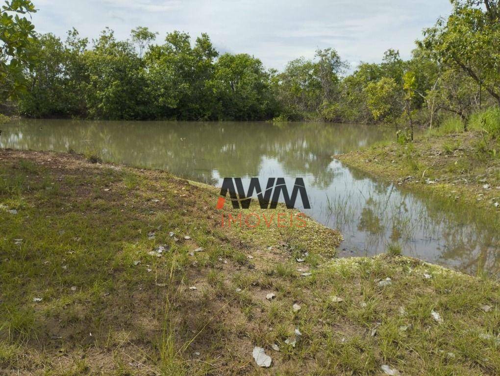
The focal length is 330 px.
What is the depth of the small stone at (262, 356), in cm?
270.1
